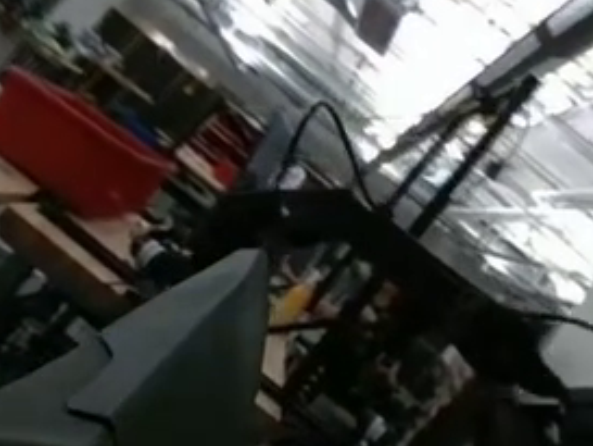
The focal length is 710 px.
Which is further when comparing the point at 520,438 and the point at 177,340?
the point at 520,438

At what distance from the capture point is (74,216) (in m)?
1.862

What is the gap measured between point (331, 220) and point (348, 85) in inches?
193.98

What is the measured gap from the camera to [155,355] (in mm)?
74

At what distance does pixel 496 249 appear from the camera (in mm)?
5373

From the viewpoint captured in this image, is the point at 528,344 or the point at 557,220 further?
the point at 557,220

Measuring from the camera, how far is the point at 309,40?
5385mm

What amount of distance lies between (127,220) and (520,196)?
383.9cm

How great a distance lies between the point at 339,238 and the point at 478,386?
175 mm

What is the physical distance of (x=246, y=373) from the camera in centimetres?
9.8

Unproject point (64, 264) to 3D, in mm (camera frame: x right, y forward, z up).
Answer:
(-499, 1617, -86)

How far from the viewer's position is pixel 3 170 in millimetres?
1833

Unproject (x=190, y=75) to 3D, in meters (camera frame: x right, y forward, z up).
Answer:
(-0.794, 5.421, 1.129)

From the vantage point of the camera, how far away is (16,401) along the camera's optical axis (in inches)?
2.60

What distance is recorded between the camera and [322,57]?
5389 mm

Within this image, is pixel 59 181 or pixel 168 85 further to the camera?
pixel 168 85

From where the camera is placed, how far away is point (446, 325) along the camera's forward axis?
569 millimetres

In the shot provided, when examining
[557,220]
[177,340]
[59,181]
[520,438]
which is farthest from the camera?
[557,220]

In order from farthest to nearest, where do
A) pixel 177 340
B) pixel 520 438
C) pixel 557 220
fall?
pixel 557 220 > pixel 520 438 > pixel 177 340

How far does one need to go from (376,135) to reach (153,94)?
1716 mm

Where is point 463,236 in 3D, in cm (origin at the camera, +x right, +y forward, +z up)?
(130.9, 539.7, -10.2)

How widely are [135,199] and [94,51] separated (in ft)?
11.711

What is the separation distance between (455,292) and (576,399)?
0.124m
